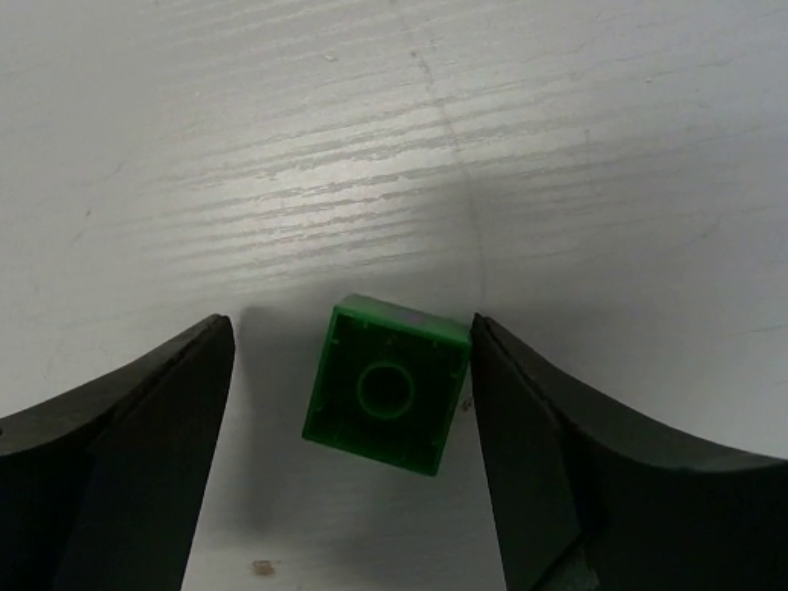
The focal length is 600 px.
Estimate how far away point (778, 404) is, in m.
0.144
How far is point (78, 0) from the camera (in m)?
0.154
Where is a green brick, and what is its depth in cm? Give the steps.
Pixel: (394, 360)
Endpoints: (321, 365), (456, 402)
Apparent size = √((456 − 321)² + (402 − 365)²) = 140 px
Actual size ≈ 3.1 cm
Depth = focal length × actual size ÷ apparent size = 600 × 3.1 ÷ 140 = 13.3 cm
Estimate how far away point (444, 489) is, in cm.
15.5
